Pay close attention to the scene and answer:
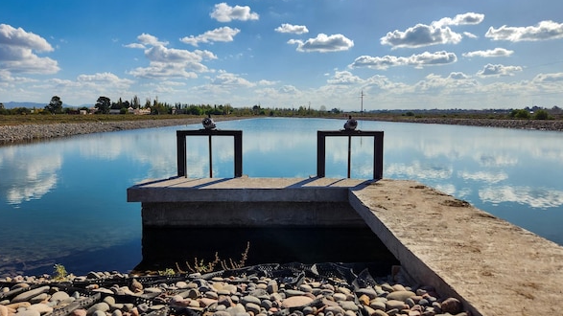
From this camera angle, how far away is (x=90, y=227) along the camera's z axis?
423 inches

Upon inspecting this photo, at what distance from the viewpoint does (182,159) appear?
11134 millimetres

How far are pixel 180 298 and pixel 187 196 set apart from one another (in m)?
5.05

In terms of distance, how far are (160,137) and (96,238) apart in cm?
3543

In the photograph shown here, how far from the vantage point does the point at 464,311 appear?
3.87 m

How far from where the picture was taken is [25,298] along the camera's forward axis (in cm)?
481

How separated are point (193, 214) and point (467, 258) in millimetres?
6574

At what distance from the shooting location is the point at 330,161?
2485 centimetres

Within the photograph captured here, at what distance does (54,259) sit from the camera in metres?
8.37

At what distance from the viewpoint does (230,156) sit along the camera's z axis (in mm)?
26487

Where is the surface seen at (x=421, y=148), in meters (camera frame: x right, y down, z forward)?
(10.86, -0.70, 32.81)

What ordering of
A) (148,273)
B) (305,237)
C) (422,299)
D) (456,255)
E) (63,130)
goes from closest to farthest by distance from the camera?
(422,299)
(456,255)
(148,273)
(305,237)
(63,130)

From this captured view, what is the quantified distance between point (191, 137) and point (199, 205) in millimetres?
34694

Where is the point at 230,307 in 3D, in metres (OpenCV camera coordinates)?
(-0.53, 1.56, 4.43)

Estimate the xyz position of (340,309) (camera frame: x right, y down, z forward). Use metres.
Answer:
(0.59, 1.50, 4.21)

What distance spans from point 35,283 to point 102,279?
2.49 ft

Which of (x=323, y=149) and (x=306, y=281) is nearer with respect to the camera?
(x=306, y=281)

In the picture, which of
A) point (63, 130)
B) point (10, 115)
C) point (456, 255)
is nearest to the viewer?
point (456, 255)

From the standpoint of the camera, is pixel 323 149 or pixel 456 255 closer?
pixel 456 255

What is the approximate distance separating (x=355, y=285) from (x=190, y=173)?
1448cm

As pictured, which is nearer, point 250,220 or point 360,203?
point 360,203

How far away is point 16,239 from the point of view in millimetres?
9538

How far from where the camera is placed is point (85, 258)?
27.9ft
